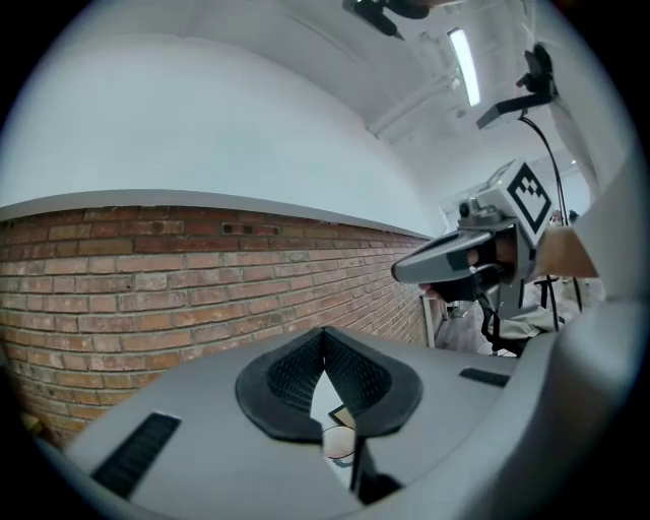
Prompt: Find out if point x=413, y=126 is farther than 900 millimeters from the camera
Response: yes

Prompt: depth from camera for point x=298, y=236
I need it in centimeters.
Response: 68.1 centimeters

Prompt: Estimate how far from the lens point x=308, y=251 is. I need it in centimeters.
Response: 69.7 centimeters

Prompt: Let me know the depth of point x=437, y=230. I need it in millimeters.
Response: 2481 millimeters

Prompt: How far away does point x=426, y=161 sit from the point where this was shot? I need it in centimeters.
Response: 244.8 centimeters

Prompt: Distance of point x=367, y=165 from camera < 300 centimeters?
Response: yes

